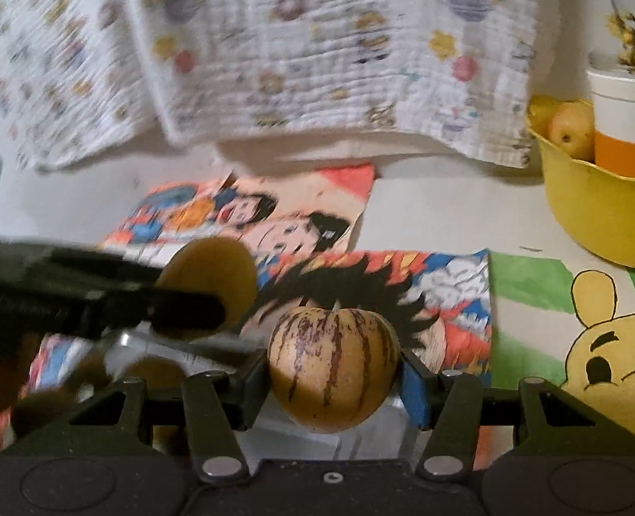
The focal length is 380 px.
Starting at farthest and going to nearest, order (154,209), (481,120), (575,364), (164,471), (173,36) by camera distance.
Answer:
(154,209) → (173,36) → (481,120) → (575,364) → (164,471)

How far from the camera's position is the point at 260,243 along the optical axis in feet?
1.28

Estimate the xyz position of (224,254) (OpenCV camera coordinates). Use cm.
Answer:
(-5.0, -0.2, 19.9)

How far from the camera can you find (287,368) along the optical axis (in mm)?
123

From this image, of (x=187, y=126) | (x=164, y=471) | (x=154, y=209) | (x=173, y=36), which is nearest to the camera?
(x=164, y=471)

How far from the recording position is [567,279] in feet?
0.82

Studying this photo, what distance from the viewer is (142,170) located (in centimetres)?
56.9

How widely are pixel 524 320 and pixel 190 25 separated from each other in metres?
0.43

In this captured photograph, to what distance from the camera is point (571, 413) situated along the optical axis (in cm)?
6.4

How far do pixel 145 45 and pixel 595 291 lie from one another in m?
0.51

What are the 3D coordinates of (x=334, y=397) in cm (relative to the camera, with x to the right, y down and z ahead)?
(0.5, 4.6, 11.8)

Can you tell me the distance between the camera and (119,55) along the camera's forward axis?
15.95 inches

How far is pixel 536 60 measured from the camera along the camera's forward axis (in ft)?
0.87

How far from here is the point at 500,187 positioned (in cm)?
37.3

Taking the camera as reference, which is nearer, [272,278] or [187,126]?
[272,278]

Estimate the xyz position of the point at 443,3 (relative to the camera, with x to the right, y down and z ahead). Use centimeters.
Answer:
(11.0, -23.1, 26.9)

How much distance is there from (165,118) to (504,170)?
0.40 m

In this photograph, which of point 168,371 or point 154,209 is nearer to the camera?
point 168,371

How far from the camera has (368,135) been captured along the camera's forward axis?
0.41 meters

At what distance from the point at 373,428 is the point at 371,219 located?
230mm

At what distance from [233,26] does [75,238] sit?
0.67 metres

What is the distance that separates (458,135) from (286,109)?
191mm

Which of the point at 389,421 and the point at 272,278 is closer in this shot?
the point at 389,421
